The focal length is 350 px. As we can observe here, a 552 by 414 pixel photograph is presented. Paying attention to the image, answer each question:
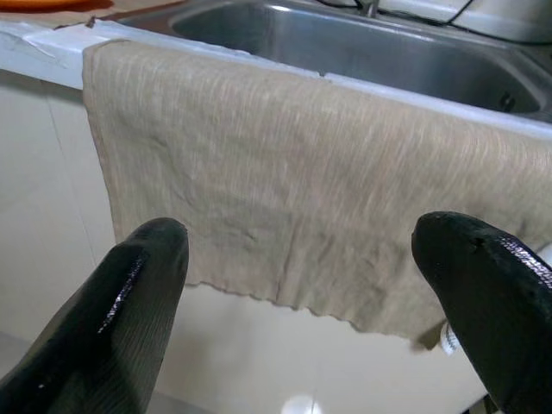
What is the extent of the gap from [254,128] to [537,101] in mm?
358

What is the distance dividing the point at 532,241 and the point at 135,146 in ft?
1.143

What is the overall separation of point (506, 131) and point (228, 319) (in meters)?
0.417

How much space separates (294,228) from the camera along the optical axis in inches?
12.94

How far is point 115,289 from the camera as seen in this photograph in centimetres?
6.3

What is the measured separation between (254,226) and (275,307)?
0.160 metres

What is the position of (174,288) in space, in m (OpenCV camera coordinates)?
(-0.026, 0.022, 0.088)

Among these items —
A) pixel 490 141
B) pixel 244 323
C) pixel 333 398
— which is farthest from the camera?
pixel 333 398

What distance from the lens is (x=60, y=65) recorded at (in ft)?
0.983

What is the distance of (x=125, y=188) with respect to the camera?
36.8cm

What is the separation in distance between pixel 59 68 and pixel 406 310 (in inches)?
16.11

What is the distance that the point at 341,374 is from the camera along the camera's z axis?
0.522 meters

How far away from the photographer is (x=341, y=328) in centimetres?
44.6

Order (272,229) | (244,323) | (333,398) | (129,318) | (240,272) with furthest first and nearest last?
(333,398) → (244,323) → (240,272) → (272,229) → (129,318)

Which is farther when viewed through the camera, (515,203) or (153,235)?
(515,203)

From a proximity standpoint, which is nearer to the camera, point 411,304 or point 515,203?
point 515,203

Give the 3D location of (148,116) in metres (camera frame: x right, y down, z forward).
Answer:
(-0.110, -0.075, 0.298)

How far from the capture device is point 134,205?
383 millimetres

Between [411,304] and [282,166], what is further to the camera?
[411,304]

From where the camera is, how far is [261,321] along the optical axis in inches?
19.19

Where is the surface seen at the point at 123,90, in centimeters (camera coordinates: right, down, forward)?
(-12.7, -9.4, 28.8)

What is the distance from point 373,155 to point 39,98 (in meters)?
0.335

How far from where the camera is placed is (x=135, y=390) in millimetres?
68
